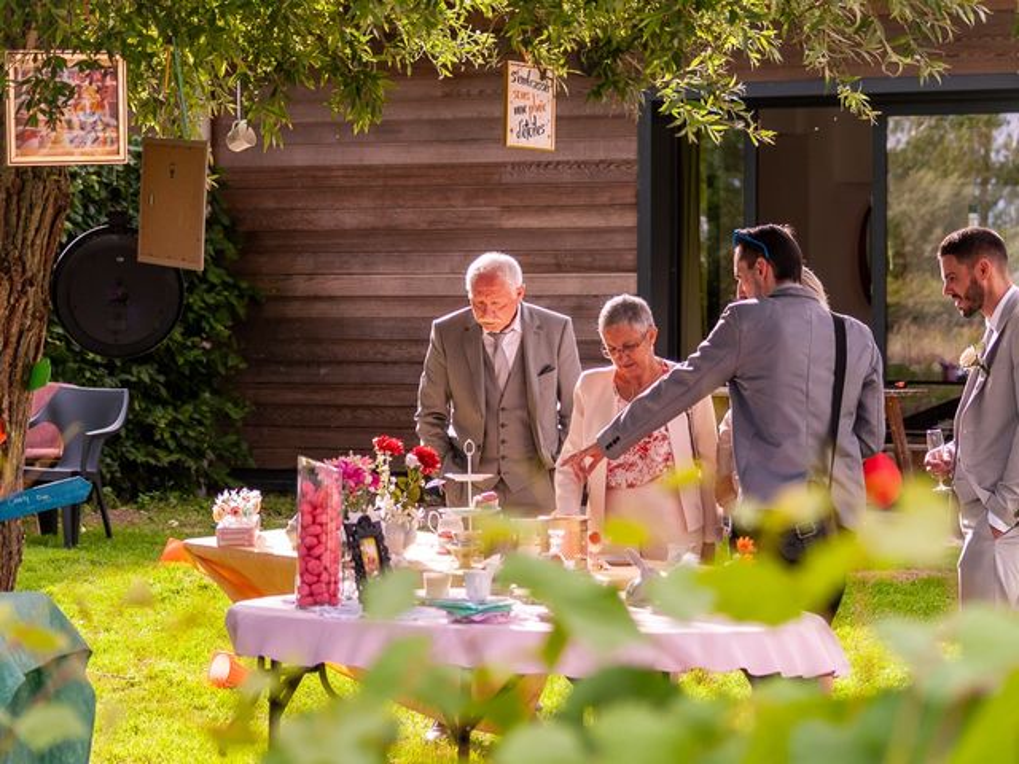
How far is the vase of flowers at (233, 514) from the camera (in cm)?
980.6
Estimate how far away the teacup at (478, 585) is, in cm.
712.3
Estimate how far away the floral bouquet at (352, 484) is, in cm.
811.8
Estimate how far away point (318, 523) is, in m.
7.29
